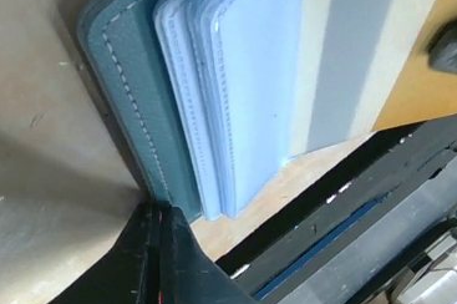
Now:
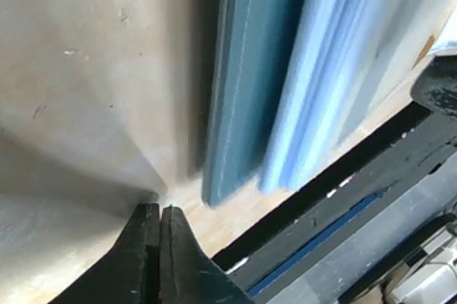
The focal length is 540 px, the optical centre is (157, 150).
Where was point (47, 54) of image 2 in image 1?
[43, 65]
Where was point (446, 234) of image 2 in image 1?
[450, 240]
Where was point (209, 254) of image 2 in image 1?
[211, 257]
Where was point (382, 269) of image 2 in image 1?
[387, 275]
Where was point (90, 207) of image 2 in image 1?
[89, 211]
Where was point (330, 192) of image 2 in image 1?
[330, 198]
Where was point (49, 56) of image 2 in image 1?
[44, 67]
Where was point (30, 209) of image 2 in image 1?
[29, 217]
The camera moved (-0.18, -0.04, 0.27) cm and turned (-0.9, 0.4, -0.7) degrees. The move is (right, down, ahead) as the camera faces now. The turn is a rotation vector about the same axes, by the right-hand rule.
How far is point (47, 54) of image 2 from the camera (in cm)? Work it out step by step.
Same point in image 1: (43, 65)
Lens distortion: small
Corrected for the turn = (43, 65) rotated by (0.9, -0.4, 0.7) degrees = (40, 55)
Parallax in x = 40 - 47 = -7 px, too small to triangulate
Depth by eye ≈ 8.4 cm
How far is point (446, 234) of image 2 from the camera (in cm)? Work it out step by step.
Same point in image 1: (450, 240)
Lens distortion: small
Corrected for the turn = (450, 240) rotated by (0.9, -0.4, 0.7) degrees = (443, 235)
Parallax in x = 443 - 446 = -3 px, too small to triangulate
Depth by eye ≈ 74.0 cm
